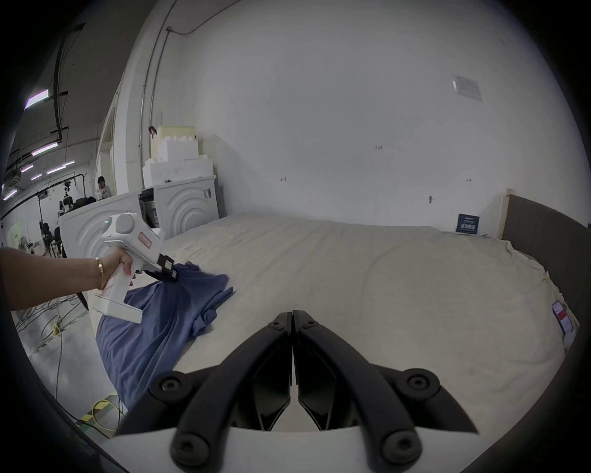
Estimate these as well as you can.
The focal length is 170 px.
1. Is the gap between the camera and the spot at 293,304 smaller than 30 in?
yes
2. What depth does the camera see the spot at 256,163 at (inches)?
48.9 in
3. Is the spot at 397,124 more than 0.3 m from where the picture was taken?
yes
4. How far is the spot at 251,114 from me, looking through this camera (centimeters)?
111.6 cm
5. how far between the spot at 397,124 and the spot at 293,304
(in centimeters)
107.7 cm
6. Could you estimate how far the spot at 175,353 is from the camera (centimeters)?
23.6 cm
